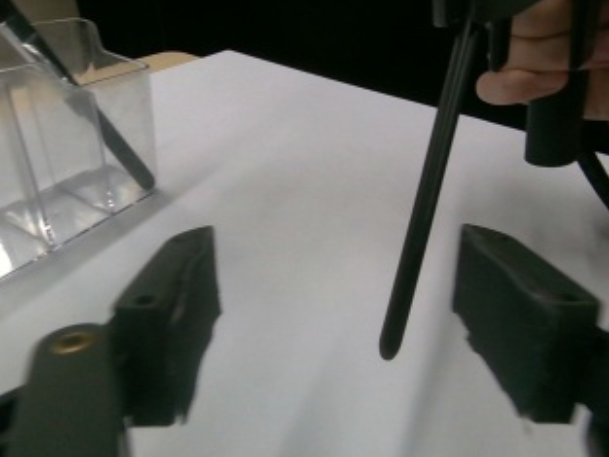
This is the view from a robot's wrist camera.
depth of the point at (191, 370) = 8 cm.
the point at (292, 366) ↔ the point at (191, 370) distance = 12 cm.
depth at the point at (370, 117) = 45 cm.
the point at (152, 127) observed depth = 26 cm.
